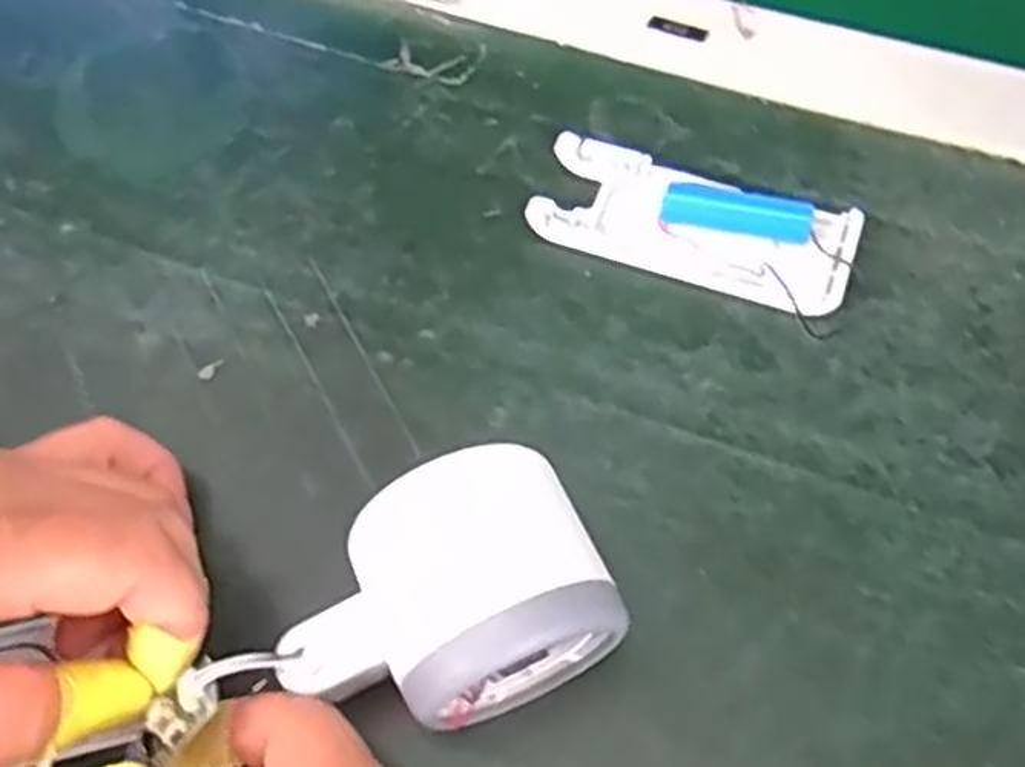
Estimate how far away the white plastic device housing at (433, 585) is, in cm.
25.1
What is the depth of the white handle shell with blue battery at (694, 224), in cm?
33.3
